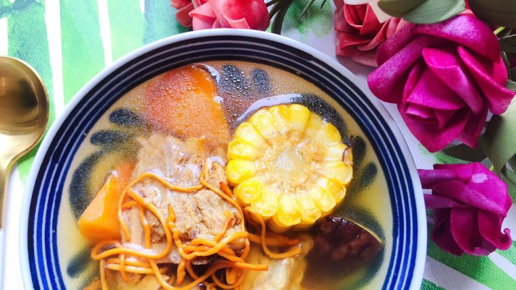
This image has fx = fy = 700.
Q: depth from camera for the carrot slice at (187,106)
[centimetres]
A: 30.0 centimetres.
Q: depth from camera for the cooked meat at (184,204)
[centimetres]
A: 28.9 centimetres.
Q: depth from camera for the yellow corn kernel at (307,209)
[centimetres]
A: 28.6 centimetres.
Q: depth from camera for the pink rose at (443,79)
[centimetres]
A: 25.0 centimetres.
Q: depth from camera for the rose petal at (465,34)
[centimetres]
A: 24.6 centimetres.
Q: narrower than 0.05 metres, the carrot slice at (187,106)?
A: Yes.
